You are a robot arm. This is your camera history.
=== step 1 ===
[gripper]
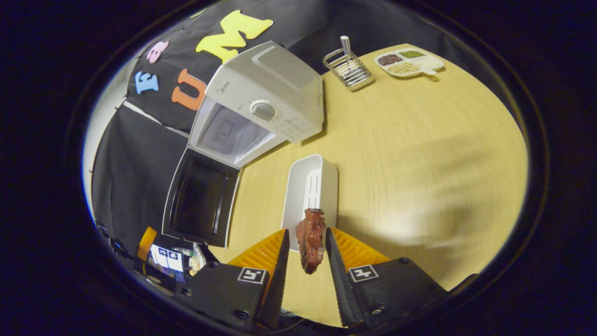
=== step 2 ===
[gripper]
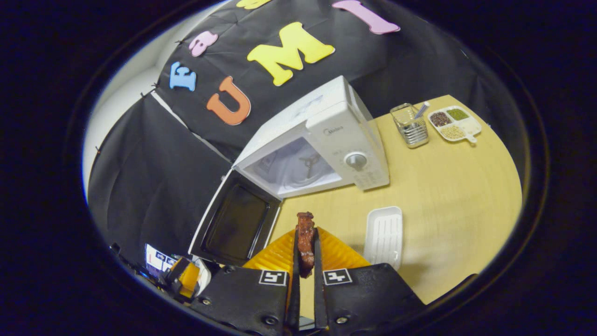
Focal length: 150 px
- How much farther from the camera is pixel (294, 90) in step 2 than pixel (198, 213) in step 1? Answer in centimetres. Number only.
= 24.4
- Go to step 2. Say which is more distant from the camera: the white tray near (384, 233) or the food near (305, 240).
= white tray
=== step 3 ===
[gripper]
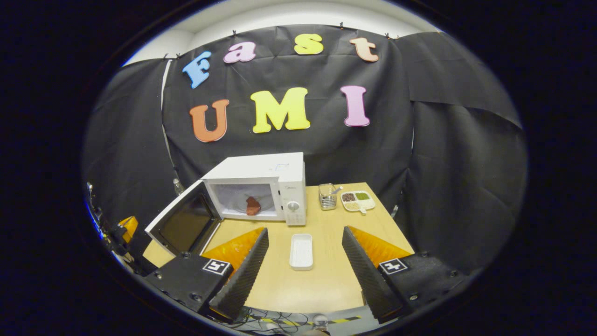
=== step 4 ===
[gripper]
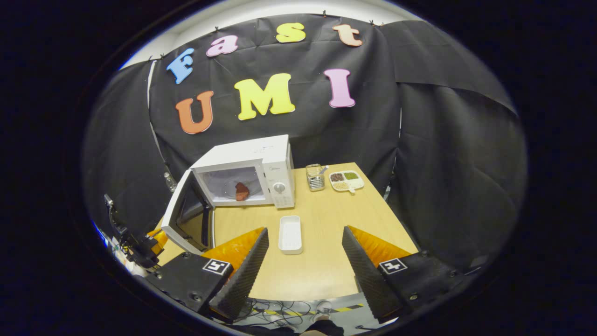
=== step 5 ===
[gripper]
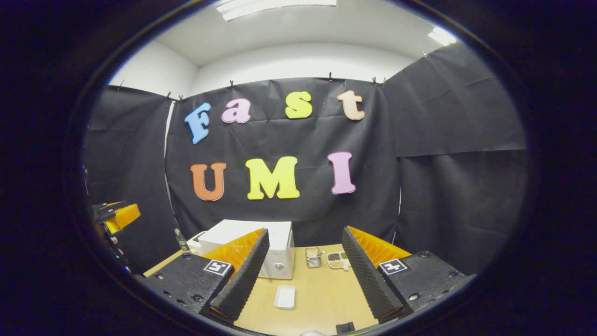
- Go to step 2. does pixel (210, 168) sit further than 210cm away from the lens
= no
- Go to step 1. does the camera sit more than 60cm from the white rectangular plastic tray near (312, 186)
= no
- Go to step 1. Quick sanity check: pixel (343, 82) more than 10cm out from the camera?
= yes
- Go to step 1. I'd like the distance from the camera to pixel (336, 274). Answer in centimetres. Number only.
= 7.6
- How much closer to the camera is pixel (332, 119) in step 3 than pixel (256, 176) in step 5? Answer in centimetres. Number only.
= 14.6
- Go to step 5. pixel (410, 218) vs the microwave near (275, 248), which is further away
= pixel (410, 218)
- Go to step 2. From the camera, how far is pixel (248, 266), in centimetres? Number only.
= 7.0
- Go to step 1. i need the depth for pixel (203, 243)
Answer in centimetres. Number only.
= 36.9
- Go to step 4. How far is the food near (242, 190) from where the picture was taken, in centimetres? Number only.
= 65.1
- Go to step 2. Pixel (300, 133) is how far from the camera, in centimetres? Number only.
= 28.6
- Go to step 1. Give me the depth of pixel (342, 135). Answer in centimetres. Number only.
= 29.5
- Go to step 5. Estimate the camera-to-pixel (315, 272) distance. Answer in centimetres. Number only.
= 58.2
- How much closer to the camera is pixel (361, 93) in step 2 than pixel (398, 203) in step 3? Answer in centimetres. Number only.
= 55.8
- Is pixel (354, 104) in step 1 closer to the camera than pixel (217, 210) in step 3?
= yes
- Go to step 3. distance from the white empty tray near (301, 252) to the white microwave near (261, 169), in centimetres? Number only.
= 37.9
